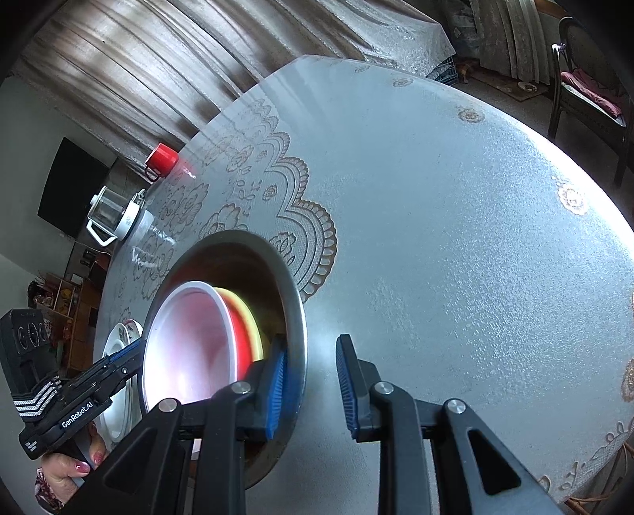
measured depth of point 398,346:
0.126 m
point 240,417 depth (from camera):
0.065 m
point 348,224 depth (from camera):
0.176 m
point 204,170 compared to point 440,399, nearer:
point 440,399
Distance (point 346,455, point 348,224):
0.156 m
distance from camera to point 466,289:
0.117 m
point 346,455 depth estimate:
0.113 m
